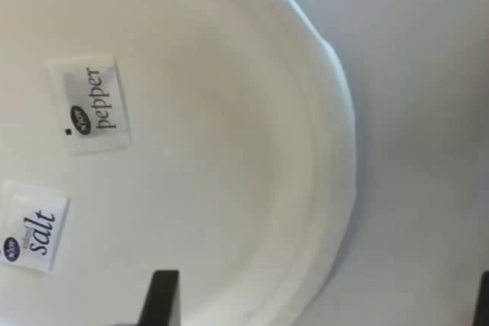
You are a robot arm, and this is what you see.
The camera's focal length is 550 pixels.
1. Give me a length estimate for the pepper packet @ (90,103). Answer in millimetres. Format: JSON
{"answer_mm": 38}
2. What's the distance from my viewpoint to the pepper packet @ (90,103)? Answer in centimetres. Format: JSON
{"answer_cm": 22.4}
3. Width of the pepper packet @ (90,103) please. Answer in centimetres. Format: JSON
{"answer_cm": 2.6}
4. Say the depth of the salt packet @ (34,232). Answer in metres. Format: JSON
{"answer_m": 0.244}
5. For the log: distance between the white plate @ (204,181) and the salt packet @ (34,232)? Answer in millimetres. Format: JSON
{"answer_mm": 78}
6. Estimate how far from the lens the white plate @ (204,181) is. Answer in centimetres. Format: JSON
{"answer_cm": 24.6}
